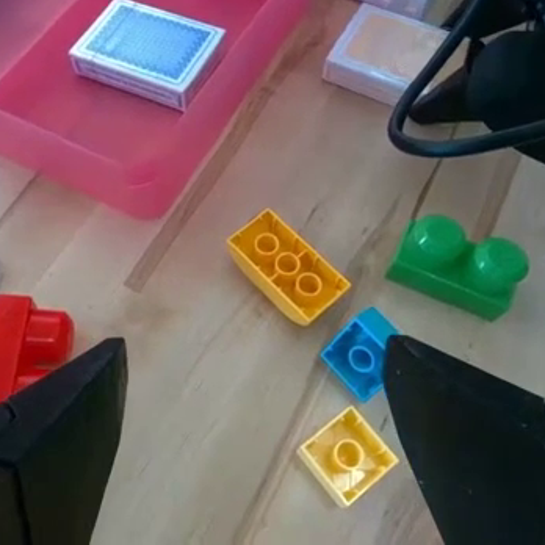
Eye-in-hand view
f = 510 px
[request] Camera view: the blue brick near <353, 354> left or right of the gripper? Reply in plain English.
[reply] With the gripper as reference, the blue brick near <353, 354> sits to the right.
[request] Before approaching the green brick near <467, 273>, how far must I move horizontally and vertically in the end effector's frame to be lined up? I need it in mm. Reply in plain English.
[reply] Aligning the claw with the green brick near <467, 273> in the gripper's own frame takes 122mm to the right and 37mm down.
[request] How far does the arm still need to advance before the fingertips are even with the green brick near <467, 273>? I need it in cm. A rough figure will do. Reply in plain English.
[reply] The along-axis distance from the fingertips to the green brick near <467, 273> works out to 15cm.
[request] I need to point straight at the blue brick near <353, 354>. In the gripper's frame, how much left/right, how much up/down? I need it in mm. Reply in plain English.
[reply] In the tool frame, pointing the fingers straight at the blue brick near <353, 354> calls for a shift of 59mm to the right and 70mm down.
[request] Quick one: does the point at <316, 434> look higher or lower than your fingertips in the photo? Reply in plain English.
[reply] The point at <316, 434> is lower in the photo.
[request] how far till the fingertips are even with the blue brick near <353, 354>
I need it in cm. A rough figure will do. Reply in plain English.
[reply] The forward offset of the blue brick near <353, 354> from the gripper's fingertips along the gripper's axis is 12cm.
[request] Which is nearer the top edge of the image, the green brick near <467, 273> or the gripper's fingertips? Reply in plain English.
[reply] The green brick near <467, 273> is nearer the top of the image than the gripper's fingertips.
